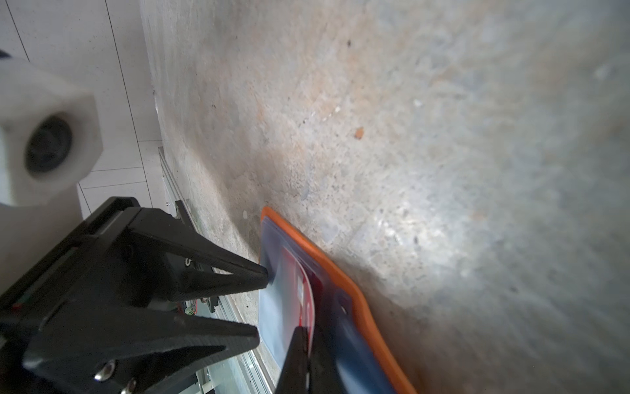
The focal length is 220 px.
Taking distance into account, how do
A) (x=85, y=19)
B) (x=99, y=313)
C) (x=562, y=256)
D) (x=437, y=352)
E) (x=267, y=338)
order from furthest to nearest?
(x=85, y=19) → (x=267, y=338) → (x=99, y=313) → (x=437, y=352) → (x=562, y=256)

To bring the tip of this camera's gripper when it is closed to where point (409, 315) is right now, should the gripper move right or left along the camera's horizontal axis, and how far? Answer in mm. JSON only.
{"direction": "right", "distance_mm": 34}

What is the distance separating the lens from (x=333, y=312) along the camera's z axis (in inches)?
3.60

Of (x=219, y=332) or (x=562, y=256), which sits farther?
(x=219, y=332)

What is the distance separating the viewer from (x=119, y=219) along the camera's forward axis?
121 mm

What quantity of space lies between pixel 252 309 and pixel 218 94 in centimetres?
16.9

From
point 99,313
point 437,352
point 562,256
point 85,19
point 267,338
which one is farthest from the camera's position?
point 85,19

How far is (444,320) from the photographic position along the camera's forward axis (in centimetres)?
6.1

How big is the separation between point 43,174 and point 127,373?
8.8 cm

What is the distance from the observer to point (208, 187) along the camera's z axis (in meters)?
0.239

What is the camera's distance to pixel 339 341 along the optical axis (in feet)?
0.288

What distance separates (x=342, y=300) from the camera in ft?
0.290

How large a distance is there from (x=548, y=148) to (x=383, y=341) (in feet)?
0.226

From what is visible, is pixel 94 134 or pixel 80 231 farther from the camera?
pixel 80 231

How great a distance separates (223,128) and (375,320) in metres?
0.158

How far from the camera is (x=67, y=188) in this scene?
0.078 metres

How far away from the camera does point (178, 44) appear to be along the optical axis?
0.219m

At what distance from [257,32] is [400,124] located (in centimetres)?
8.8

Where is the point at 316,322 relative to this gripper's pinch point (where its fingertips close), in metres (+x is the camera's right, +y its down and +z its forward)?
(0.007, -0.005, 0.003)

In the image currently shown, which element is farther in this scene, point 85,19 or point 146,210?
point 85,19

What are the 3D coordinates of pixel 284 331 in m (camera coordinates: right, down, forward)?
(-0.011, 0.066, 0.131)

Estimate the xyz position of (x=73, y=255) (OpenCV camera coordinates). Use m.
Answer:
(-0.108, 0.018, 0.102)

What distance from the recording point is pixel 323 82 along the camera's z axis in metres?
0.079

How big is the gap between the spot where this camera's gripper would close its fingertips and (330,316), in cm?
1.6

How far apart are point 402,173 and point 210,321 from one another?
0.099 metres

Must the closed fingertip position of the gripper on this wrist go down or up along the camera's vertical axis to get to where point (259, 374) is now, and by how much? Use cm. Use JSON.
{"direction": "down", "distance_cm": 10.0}

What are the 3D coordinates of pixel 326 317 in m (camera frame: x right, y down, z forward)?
(0.010, 0.042, 0.094)
